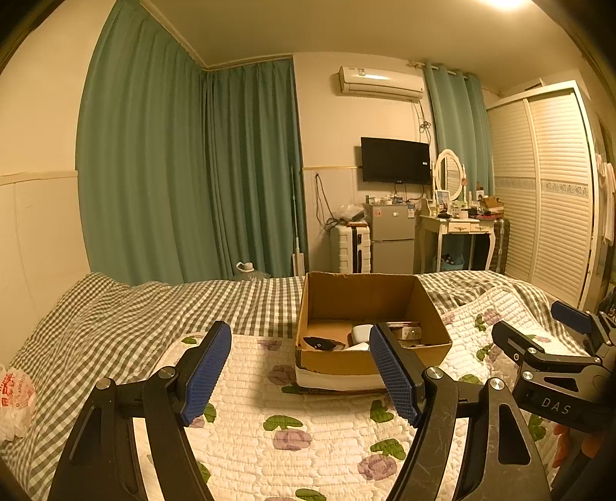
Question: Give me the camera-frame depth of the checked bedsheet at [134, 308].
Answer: 0.5 m.

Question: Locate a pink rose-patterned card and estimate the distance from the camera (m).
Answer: Not in this picture.

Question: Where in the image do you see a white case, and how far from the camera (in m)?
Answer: [362, 332], 0.4 m

